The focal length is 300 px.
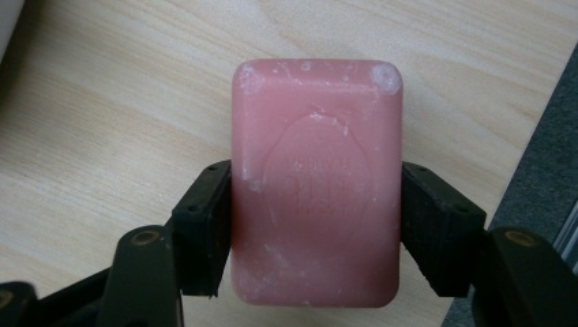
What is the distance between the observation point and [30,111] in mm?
132

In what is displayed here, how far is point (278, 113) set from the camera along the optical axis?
0.076 meters

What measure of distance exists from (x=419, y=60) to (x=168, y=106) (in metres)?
0.109

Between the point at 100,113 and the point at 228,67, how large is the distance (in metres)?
0.061

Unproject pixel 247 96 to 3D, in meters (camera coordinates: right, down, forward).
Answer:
(-0.011, -0.018, 0.078)

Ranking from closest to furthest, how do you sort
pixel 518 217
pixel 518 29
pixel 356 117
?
pixel 356 117 → pixel 518 29 → pixel 518 217

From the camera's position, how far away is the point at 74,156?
133 mm

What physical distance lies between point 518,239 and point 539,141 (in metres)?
0.881

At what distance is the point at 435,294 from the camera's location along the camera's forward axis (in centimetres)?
12.9

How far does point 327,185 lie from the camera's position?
75 millimetres

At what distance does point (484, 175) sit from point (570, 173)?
34.39 inches

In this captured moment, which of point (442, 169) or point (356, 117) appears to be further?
point (442, 169)

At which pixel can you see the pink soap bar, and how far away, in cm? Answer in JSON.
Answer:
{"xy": [315, 184], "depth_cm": 7.5}

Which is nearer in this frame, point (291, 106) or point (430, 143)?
point (291, 106)

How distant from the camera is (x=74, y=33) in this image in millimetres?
129

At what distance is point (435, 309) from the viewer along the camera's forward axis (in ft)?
0.426

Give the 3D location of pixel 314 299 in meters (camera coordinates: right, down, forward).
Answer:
(0.007, 0.036, 0.078)

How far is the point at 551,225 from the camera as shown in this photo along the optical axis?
0.756 meters
